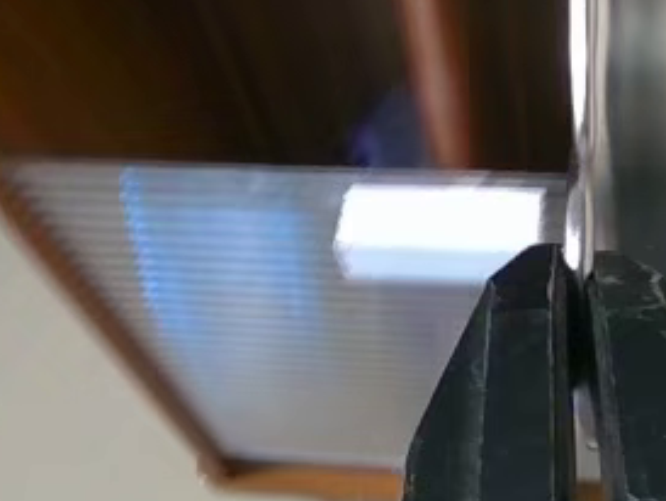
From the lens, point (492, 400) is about 85 mm away.
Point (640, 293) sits 97 mm from the camera.
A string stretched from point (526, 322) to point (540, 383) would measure 10 mm.
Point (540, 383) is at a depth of 86 mm.
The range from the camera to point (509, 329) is 94 mm.
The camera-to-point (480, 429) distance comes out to 83 mm.
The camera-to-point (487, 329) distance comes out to 96 mm.
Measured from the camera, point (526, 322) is 95 mm away.
